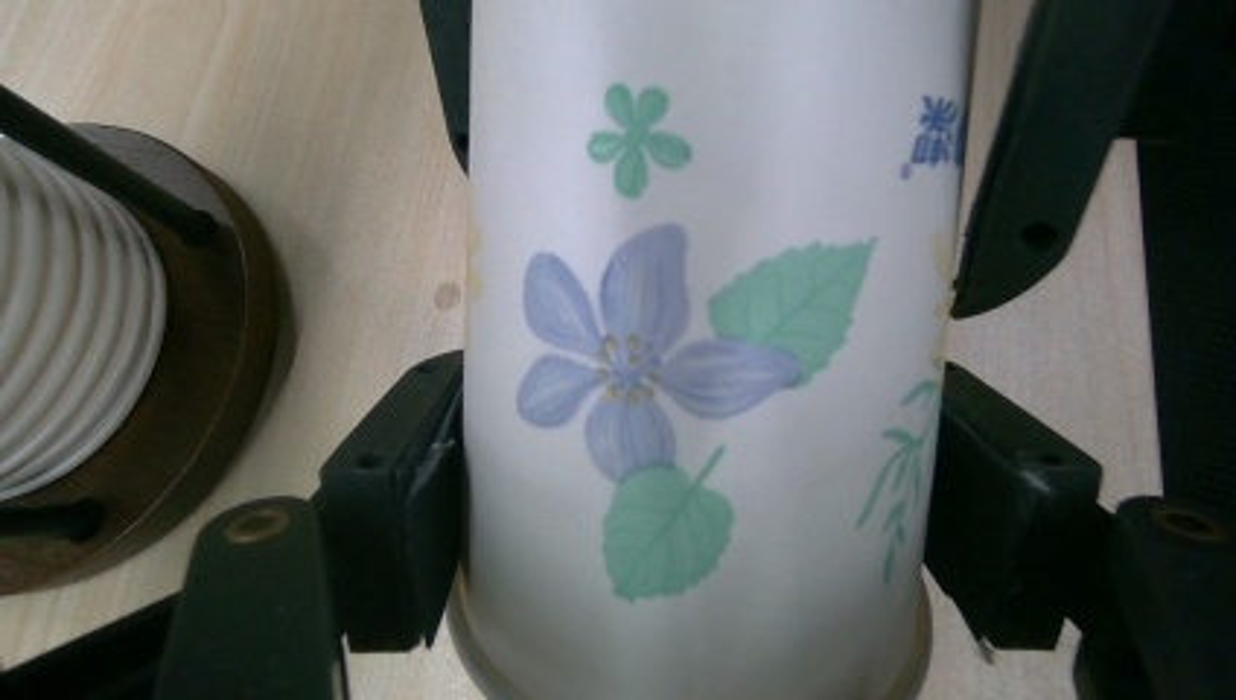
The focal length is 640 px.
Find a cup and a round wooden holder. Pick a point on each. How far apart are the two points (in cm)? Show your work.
Cup: pixel (718, 153), depth ≈ 4.8 cm
Round wooden holder: pixel (144, 482), depth ≈ 12.8 cm
Difference across the image ≈ 11.2 cm
Depth difference = 12.8 − 4.8 = 8.0 cm
Total distance = √(difference across the image² + depth difference²) = √(11.2² + 8.0²) = 13.8 cm
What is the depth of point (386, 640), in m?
0.07
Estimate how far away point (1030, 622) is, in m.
0.06
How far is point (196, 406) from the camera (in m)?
0.13
